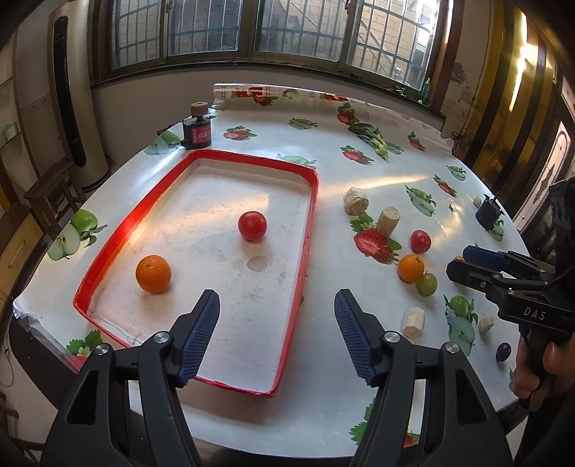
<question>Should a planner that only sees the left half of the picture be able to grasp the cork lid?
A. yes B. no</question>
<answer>A</answer>
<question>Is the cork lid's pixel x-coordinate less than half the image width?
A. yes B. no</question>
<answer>A</answer>
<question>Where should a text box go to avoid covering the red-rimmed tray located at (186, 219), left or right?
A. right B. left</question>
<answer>A</answer>
